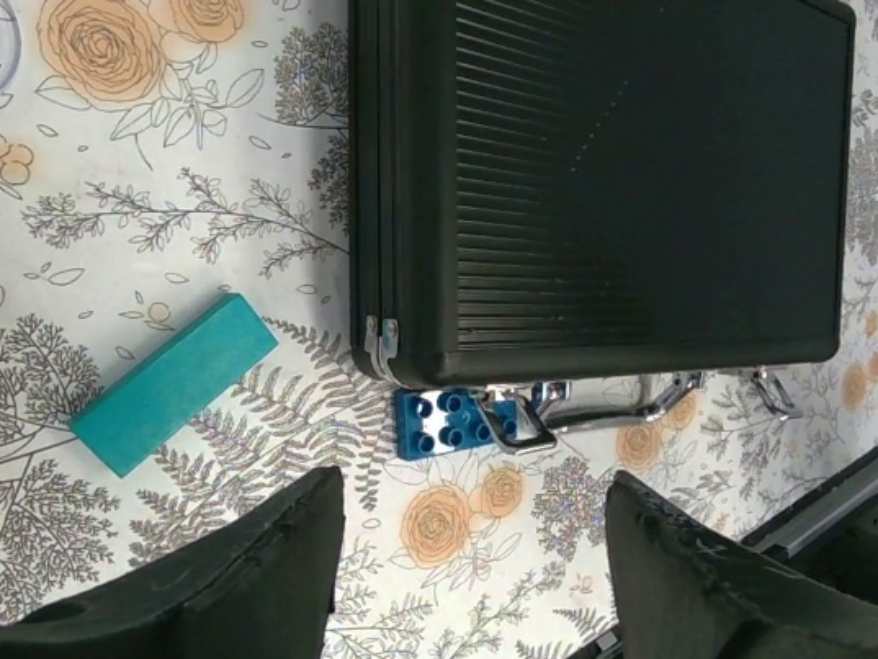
Input: Looking at the teal brick at pixel (175, 383), how wide is it?
Output: ~26 mm.
